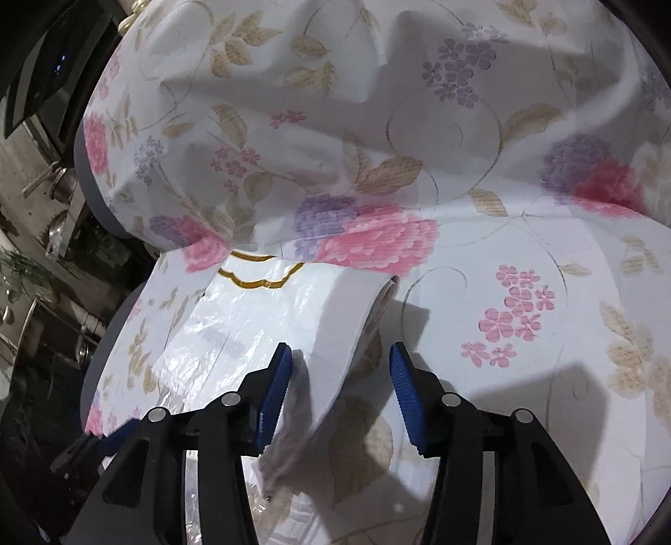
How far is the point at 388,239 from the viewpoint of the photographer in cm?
19.5

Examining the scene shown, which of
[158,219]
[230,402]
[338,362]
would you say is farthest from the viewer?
[158,219]

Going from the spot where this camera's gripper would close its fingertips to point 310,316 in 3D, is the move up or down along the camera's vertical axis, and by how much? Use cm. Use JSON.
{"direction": "up", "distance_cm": 2.0}

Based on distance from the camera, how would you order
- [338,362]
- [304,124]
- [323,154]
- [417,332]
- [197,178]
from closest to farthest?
[338,362], [417,332], [304,124], [323,154], [197,178]

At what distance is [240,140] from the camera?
0.19m

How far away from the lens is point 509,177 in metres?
0.17

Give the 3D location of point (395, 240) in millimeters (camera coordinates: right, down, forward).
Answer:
(44, -34, 190)

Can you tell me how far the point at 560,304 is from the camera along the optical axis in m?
0.11

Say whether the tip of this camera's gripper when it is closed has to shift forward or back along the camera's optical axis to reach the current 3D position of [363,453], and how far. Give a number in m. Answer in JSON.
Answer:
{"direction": "back", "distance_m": 0.022}

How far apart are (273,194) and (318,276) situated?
0.431 ft

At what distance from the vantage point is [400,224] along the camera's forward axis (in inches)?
8.12

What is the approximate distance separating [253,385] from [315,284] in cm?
7.3

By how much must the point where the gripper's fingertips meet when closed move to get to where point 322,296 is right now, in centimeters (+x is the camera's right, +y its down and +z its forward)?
(-1.0, -3.1, 1.0)

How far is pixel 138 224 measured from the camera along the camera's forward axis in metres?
0.31

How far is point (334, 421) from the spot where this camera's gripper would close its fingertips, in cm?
3.5

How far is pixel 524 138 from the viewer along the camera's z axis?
0.446ft

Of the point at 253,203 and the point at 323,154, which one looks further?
the point at 253,203

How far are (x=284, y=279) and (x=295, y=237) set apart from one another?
12.3 cm

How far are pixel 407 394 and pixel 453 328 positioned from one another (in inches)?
2.39

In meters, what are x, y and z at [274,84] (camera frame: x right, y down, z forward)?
(-0.047, -0.149, 0.145)

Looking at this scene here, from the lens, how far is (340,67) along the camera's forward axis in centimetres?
13.0

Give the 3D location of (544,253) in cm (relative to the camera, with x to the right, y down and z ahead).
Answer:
(14.2, -2.2, 13.5)

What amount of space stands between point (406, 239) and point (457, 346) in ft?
0.30

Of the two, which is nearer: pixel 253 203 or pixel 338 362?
pixel 338 362

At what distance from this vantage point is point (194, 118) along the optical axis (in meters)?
0.17

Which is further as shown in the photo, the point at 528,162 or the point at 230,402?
the point at 528,162
